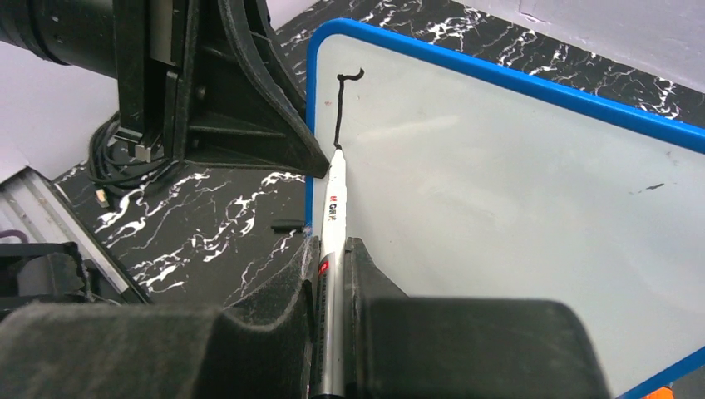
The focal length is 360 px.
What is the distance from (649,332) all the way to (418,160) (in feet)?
0.417

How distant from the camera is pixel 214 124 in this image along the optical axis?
0.591 feet

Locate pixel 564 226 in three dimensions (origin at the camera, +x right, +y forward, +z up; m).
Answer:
(0.091, 0.154, -0.010)

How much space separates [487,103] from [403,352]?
0.441ft

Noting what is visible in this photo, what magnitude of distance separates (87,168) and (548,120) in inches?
23.20

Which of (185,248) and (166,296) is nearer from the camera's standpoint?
(166,296)

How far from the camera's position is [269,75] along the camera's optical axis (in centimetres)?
17.3

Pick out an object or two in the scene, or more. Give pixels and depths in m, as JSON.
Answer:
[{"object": "white marker", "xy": [332, 216], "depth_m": 0.151}, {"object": "board", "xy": [515, 191], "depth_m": 0.158}]

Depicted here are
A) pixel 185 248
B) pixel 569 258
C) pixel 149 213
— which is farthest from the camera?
pixel 149 213

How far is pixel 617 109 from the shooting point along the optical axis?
0.394 feet

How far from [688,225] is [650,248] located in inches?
0.63

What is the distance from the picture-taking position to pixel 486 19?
0.638 m

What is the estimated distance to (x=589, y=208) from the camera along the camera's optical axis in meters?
0.143

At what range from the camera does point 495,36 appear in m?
0.613

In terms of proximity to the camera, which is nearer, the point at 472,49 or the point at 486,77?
the point at 486,77

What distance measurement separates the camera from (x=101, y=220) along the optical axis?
0.480 metres

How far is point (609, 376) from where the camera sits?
7.19 inches

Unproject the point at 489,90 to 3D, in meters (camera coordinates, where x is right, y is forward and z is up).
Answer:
(0.053, 0.141, 0.044)
